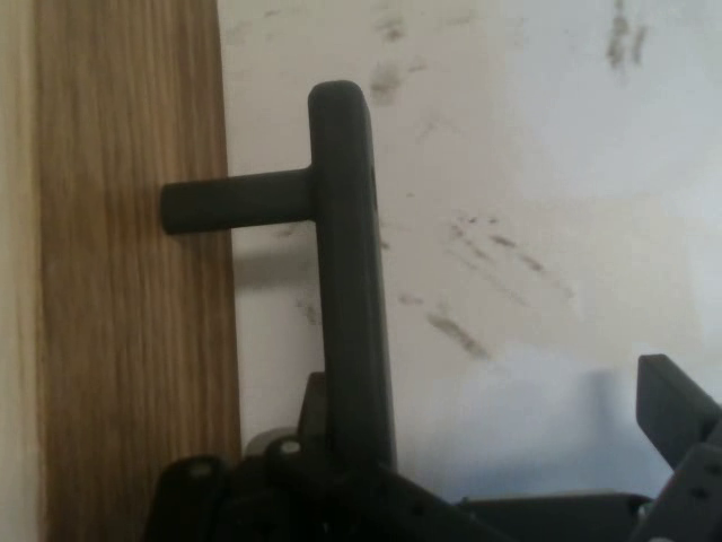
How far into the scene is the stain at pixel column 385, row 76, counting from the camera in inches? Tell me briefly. It's 9.5 in away.
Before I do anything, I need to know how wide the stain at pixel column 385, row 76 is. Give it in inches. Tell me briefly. I'd put it at 0.4 in.
